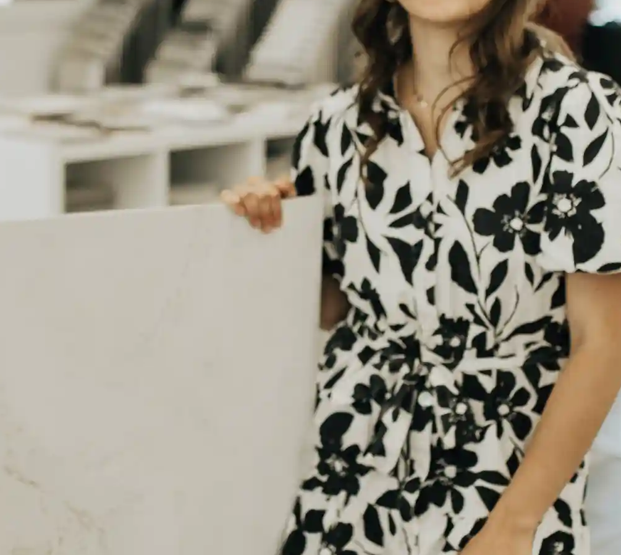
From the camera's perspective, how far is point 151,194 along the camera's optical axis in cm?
535

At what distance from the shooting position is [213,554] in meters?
1.94

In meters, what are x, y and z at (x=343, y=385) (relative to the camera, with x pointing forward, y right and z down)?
(1.92, 0.04, 0.12)

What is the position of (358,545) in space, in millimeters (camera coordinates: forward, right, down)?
(1901, 54, 300)

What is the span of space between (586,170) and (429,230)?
188mm

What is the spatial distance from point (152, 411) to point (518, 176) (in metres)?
0.47

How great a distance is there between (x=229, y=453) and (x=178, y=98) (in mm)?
4486

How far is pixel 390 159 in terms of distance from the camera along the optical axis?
1891 millimetres

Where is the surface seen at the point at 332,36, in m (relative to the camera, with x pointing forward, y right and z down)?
(7.89, 0.10, -1.13)

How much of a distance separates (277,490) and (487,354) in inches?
12.2

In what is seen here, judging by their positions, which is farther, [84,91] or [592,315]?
[84,91]

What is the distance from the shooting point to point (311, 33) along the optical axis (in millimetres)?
7785

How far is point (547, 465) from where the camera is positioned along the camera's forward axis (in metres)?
1.79

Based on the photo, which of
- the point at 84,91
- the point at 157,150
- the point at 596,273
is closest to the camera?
the point at 596,273

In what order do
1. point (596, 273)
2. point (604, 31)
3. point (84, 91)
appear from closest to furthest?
point (596, 273), point (84, 91), point (604, 31)

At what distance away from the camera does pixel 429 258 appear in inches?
72.5

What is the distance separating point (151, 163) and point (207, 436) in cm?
348

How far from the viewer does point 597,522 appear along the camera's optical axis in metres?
4.11

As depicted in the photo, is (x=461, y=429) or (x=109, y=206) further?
(x=109, y=206)

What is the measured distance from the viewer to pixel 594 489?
4340 millimetres

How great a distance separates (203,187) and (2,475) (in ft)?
13.1

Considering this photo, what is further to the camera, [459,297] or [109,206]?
[109,206]

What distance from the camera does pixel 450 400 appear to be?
184 centimetres
